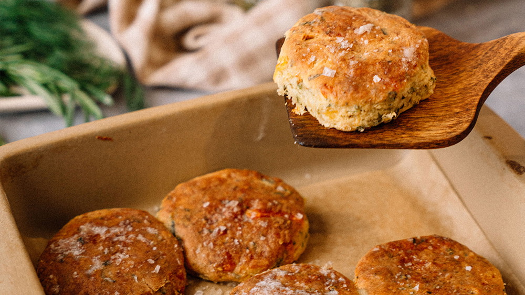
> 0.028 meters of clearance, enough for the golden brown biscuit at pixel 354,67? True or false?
False
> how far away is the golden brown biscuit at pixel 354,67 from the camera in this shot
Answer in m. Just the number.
0.291
